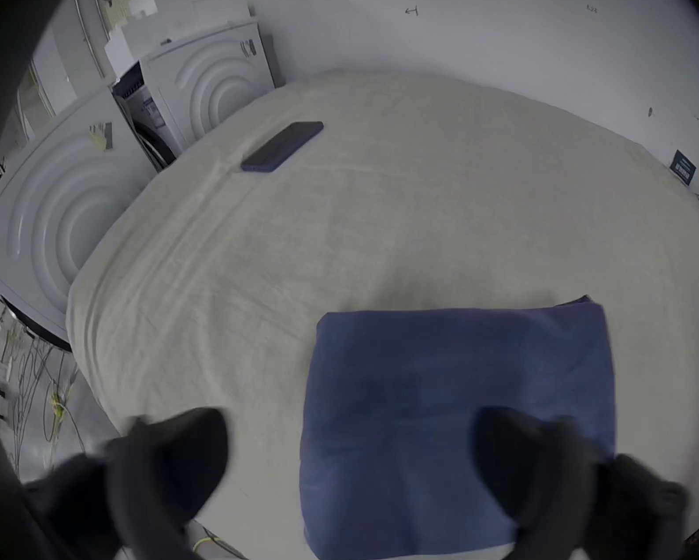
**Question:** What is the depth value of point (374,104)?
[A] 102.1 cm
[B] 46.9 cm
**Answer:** B

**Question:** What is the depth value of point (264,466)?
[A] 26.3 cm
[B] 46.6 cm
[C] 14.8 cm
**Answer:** C

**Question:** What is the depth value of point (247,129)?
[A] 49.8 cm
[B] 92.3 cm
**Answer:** A

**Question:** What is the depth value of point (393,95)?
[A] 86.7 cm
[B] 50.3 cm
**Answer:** B

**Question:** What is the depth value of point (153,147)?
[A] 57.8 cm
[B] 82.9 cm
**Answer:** A

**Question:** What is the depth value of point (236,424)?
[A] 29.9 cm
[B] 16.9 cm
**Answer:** B

